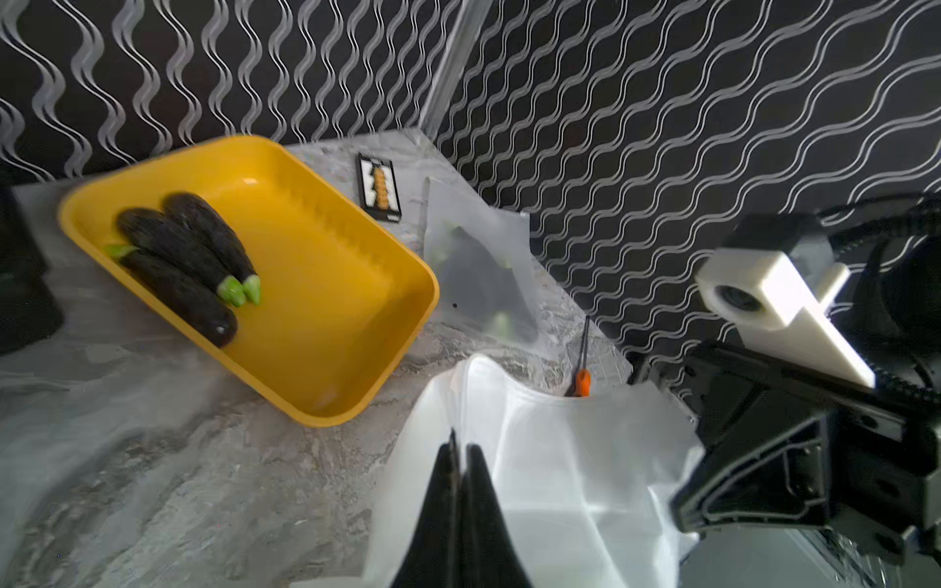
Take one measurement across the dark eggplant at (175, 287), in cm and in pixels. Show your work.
True size ~ 14.7 cm
Opposite edges: (124, 245), (234, 335)
Size in the image = sqrt((234 - 124)**2 + (335 - 245)**2) = 142 px
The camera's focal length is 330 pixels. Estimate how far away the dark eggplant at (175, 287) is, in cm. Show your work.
Distance = focal length * true size / size in the image = 330 * 14.7 / 142 = 34.2 cm
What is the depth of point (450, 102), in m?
0.796
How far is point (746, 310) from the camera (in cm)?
18.5
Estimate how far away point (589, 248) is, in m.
0.695
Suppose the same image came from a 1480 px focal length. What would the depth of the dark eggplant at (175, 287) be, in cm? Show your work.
Distance = focal length * true size / size in the image = 1480 * 14.7 / 142 = 153.2 cm
